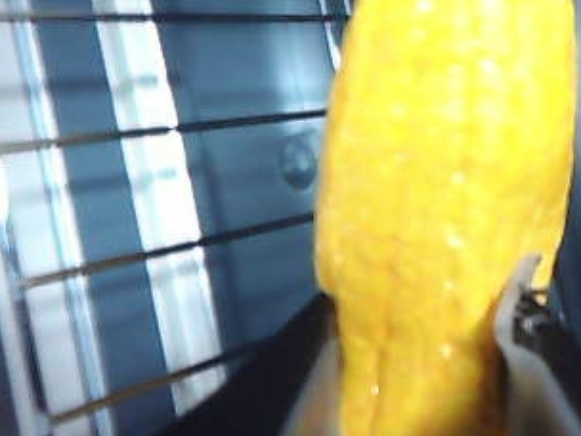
the corn at pixel column 448, row 117 camera range:
11.3 cm.
pixel column 518, row 197 depth from viewpoint:
11.6 cm.
pixel column 455, row 295 distance from viewpoint:
11.6 cm.
pixel column 121, row 10 distance from viewpoint:
22.7 cm.
d_depth(pixel column 461, row 276, pixel column 211, row 419):
2.1 cm.
pixel column 337, row 4 depth:
29.1 cm.
pixel column 448, row 60 depth:
11.2 cm.
